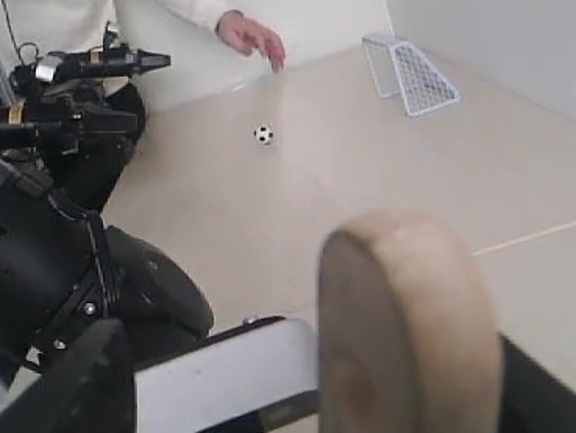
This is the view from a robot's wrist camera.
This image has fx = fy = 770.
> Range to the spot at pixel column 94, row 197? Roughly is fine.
58 in
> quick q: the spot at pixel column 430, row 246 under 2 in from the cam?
no
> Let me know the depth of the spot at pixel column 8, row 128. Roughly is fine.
41 in
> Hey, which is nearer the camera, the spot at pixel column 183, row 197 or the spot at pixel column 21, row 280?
the spot at pixel column 21, row 280
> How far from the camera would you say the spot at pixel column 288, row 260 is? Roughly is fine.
34 in
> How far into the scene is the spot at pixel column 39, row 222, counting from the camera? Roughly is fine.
13 in
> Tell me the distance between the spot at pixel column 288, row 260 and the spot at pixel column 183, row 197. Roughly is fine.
16 in
